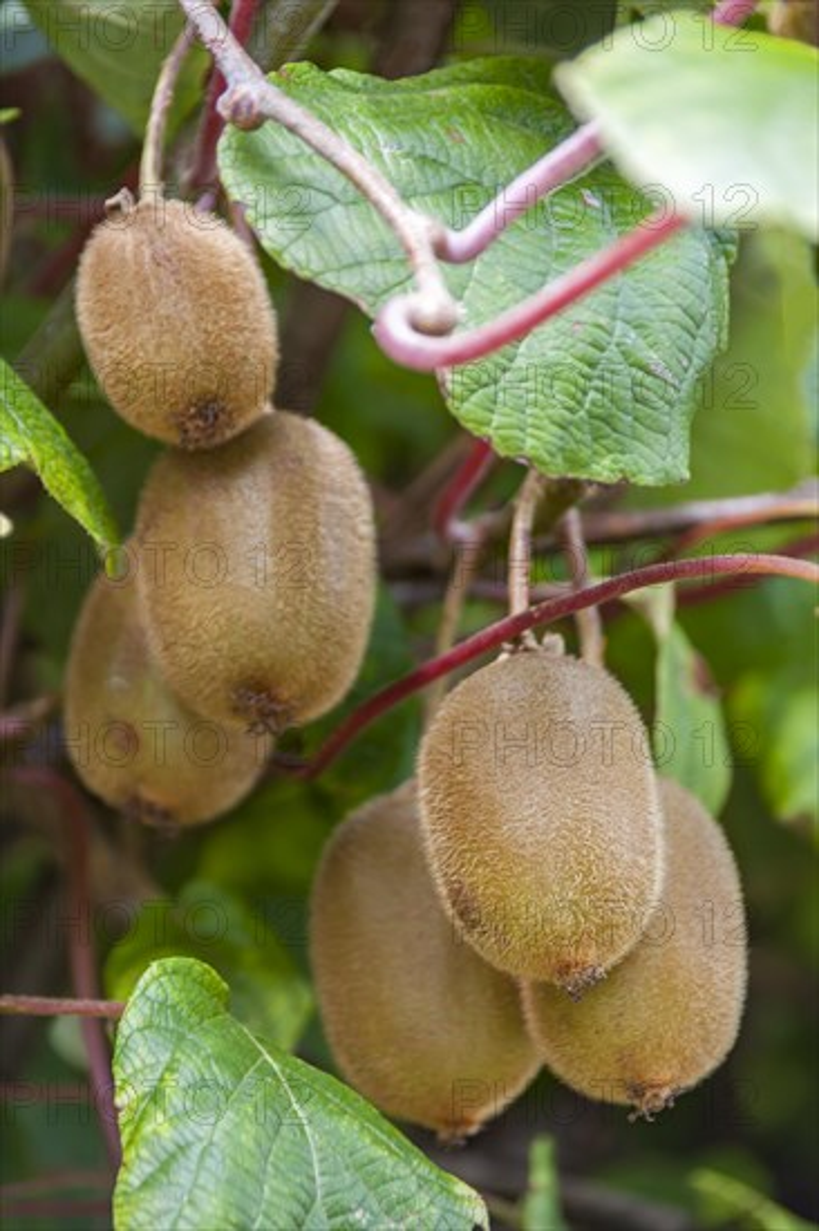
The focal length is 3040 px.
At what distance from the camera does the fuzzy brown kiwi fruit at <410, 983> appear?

From the lens, the fuzzy brown kiwi fruit at <410, 983> is about 0.601m away.

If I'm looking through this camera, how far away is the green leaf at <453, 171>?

From where the picture was taken, the green leaf at <453, 171> is about 0.587m away.

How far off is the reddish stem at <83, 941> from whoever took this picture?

In this image, the depth of the reddish stem at <83, 941> is roughly 0.694m.

